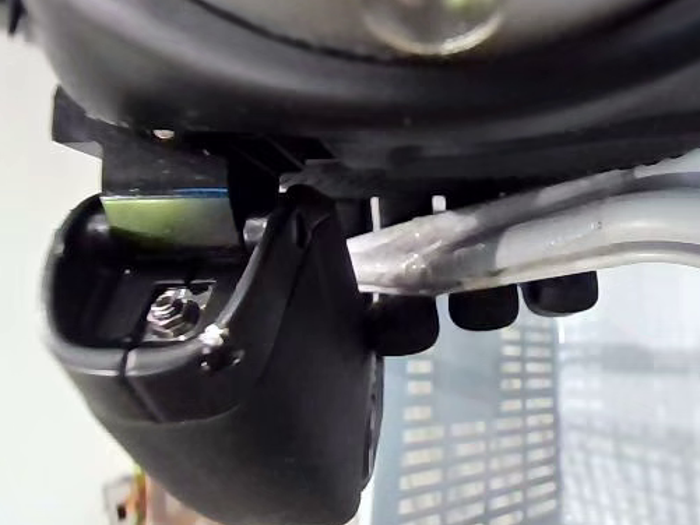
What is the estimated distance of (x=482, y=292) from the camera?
0.372ft

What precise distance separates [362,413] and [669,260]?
6.7 cm

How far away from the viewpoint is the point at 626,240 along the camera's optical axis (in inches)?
2.66

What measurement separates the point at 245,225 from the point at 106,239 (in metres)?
0.020

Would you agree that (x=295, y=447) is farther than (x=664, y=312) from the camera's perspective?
No

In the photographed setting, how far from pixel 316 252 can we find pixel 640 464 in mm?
337

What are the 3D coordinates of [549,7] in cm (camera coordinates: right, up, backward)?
(2.1, 2.6, -4.1)

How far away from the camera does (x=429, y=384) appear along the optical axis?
0.907ft

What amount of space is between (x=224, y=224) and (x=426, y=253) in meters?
0.046

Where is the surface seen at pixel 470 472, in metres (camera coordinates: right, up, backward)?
(0.085, -0.149, -0.294)

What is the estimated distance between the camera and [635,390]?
0.288 m

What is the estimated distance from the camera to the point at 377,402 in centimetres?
11.0

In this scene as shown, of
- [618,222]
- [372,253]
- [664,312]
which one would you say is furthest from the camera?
[664,312]

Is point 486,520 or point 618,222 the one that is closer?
point 618,222

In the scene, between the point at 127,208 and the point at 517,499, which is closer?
the point at 127,208

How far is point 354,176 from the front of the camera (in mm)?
74

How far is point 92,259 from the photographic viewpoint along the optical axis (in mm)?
64

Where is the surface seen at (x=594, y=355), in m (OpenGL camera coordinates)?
(0.189, -0.072, -0.310)

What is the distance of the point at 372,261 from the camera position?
9.8 cm

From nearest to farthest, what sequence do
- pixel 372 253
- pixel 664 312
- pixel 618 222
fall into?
pixel 618 222
pixel 372 253
pixel 664 312

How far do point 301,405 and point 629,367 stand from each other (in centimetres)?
31.2

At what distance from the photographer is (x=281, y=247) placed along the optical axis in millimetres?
61

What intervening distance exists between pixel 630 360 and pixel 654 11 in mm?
318
